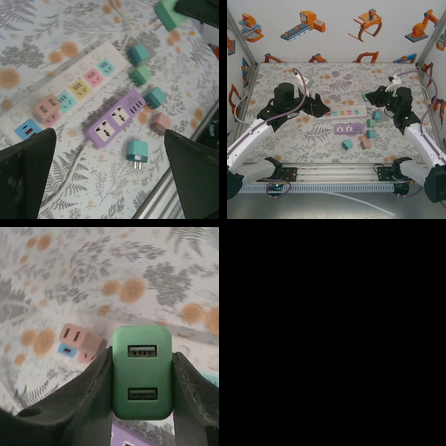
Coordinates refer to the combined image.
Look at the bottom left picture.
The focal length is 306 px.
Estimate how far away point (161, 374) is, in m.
0.128
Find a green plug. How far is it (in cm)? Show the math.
Position in the image: (142, 383)
Endpoints: (142, 326), (142, 419)
Span in pixels = 419 - 326 = 93 px
Physical span ~ 3.9 cm
Distance from the camera = focal length * physical span / span in pixels = 306 * 3.9 / 93 = 12.8 cm
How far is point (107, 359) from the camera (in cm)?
12.8
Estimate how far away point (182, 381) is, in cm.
10.3
